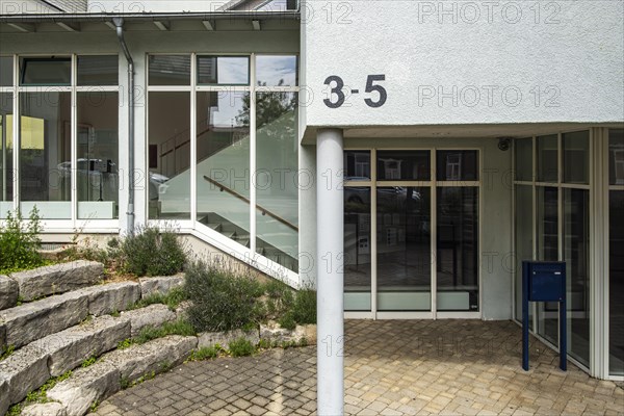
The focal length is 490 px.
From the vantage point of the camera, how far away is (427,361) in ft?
21.2

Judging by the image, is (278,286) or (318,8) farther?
(278,286)

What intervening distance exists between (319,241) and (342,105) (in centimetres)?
117

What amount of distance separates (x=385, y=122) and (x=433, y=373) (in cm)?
344

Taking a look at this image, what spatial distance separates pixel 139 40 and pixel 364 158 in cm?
426

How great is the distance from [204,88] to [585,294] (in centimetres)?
649

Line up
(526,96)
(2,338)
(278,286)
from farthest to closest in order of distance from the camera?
(278,286)
(2,338)
(526,96)

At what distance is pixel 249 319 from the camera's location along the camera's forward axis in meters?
6.84

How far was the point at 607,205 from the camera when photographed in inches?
228

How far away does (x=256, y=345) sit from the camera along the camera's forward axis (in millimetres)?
6789

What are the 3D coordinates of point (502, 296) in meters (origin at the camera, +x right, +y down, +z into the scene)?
(3.20, 1.49, 8.28)

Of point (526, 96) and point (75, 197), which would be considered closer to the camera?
point (526, 96)

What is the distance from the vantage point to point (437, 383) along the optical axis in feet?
19.0

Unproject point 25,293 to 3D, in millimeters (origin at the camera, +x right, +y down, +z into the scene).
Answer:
(-3445, 1032, 5938)

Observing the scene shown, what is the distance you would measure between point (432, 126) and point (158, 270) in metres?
4.94

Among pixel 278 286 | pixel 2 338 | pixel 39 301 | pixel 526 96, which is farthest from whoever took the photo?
pixel 278 286

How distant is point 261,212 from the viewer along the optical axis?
335 inches

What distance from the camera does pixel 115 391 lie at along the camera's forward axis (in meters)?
5.38

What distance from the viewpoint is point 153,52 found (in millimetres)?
8305

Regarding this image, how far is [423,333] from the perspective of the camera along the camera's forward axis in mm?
7625

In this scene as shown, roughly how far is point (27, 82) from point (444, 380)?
803cm

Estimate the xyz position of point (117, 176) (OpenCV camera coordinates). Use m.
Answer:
(-3.28, -0.53, 8.30)

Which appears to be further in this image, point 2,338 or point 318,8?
point 2,338
